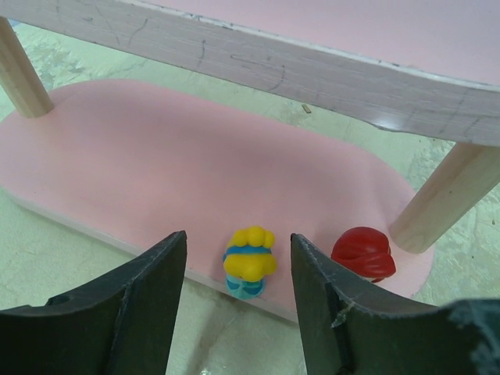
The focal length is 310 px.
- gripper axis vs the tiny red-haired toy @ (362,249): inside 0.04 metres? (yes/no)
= No.
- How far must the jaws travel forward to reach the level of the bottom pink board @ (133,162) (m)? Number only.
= 0.11
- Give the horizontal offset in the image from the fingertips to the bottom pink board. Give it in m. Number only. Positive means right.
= -0.10
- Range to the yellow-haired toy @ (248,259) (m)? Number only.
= 0.16
